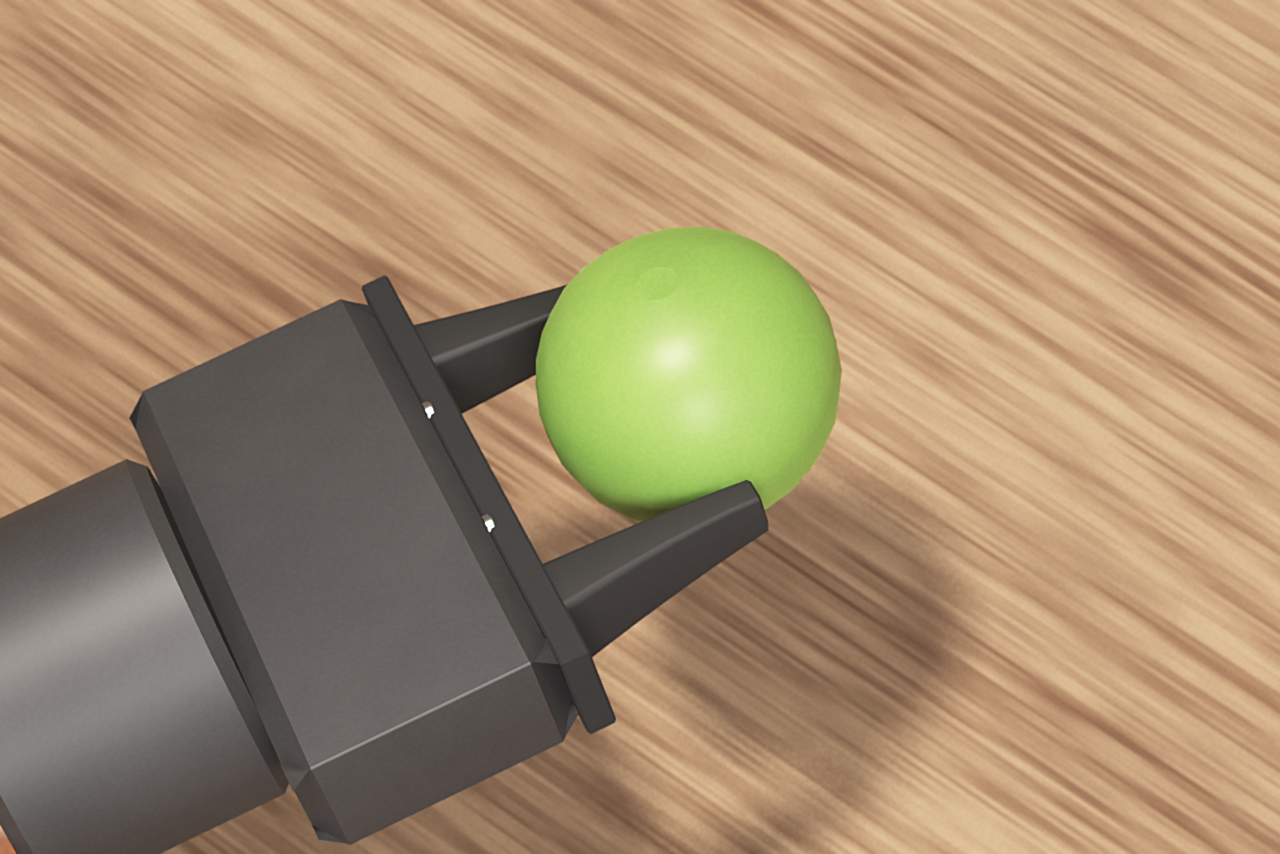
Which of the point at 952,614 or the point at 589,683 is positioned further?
the point at 952,614

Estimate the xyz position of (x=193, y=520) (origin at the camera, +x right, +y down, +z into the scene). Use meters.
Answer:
(-0.087, 0.018, 0.665)

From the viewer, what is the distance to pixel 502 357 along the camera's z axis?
688mm

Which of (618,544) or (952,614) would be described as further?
(952,614)

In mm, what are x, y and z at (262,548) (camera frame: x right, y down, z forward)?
(-73, 23, 654)

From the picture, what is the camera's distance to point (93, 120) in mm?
825

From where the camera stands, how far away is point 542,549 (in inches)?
30.79

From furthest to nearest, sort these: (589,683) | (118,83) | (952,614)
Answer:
(118,83)
(952,614)
(589,683)

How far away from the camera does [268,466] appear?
0.668 m

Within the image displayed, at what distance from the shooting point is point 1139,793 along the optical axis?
2.474 ft

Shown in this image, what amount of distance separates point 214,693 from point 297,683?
0.050ft

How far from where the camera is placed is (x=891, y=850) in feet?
2.475

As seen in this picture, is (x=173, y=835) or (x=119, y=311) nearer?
(x=173, y=835)

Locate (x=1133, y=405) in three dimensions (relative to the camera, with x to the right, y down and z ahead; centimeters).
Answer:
(11.4, -0.5, 78.2)

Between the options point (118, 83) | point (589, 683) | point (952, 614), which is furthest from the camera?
point (118, 83)

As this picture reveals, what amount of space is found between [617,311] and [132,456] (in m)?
0.191

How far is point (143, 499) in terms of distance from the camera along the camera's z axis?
63.8cm

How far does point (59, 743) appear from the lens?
0.624 m

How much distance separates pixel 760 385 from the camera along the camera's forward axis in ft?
2.106

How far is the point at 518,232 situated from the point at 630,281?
0.160m

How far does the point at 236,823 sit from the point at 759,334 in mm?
199

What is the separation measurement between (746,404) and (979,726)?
0.151 m

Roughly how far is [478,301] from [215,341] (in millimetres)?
63
